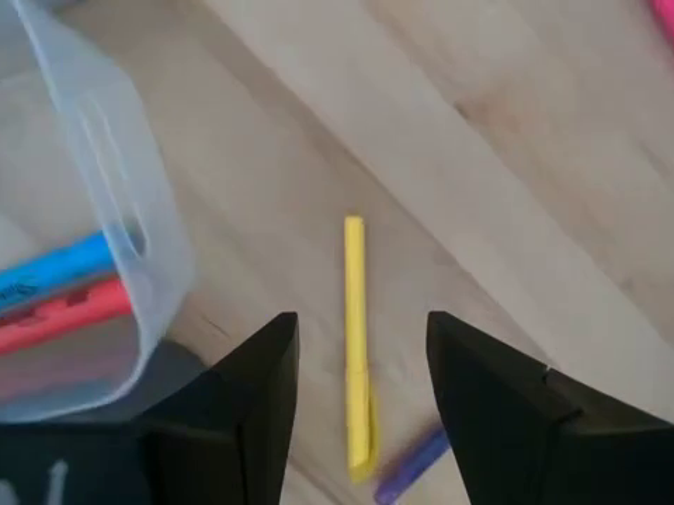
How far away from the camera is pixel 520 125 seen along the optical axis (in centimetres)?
20.8

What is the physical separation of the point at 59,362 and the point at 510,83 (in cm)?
25.8

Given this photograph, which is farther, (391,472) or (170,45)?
(391,472)

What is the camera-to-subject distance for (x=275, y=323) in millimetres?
98

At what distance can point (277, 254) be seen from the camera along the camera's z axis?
21.8cm

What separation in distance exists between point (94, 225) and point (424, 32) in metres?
0.18

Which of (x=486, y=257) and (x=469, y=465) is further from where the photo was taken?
(x=486, y=257)

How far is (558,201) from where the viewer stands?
214 mm

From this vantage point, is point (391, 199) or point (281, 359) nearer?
point (281, 359)

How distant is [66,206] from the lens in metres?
0.21

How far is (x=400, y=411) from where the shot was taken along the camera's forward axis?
23.3cm

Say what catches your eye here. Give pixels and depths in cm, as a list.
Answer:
- purple marker (413, 463): 23.5 cm
- thin yellow marker (354, 341): 22.1 cm

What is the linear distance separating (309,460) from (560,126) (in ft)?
0.68

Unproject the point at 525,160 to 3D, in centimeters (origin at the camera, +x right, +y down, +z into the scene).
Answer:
(8.6, -4.2, 21.1)

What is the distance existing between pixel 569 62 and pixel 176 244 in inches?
7.78

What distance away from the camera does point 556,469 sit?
58 millimetres

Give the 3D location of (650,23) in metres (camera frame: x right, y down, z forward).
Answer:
(0.136, -0.099, 0.200)

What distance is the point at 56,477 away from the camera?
1.42 inches
